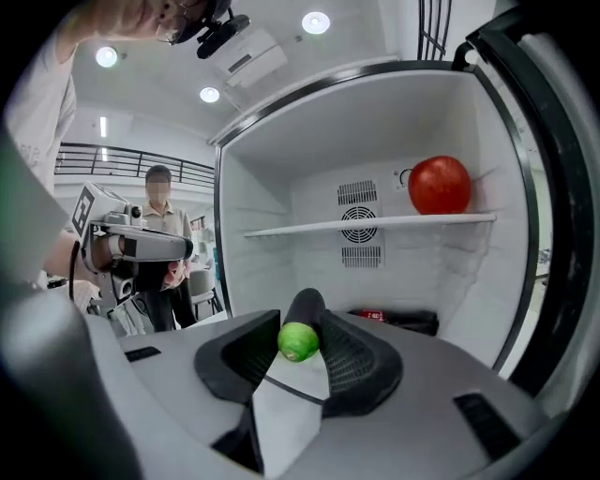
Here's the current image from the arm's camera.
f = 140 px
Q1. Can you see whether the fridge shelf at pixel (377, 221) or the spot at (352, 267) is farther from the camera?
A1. the spot at (352, 267)

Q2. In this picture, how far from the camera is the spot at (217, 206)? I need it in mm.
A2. 223 millimeters

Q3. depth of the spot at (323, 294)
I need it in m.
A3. 0.366 meters

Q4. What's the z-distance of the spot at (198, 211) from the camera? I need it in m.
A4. 5.059 meters

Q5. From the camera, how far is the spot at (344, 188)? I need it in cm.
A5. 31.7 centimeters

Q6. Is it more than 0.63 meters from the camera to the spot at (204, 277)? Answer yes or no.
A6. yes

